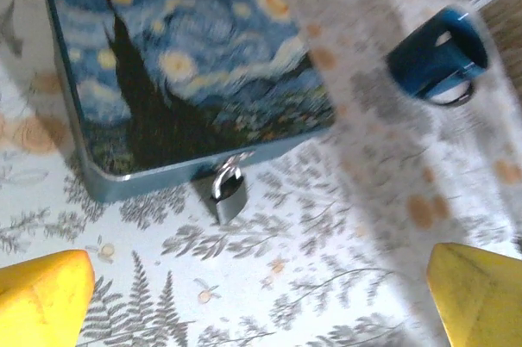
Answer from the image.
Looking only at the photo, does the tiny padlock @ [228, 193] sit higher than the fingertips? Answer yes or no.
Yes.
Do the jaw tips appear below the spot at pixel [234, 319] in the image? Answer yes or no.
No.
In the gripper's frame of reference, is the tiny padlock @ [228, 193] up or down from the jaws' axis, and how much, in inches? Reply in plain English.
Shift 2.6 in down.
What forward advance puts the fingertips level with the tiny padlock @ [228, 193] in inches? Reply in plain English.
The tiny padlock @ [228, 193]: 5.2 in.
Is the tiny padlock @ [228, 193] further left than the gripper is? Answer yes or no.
Yes
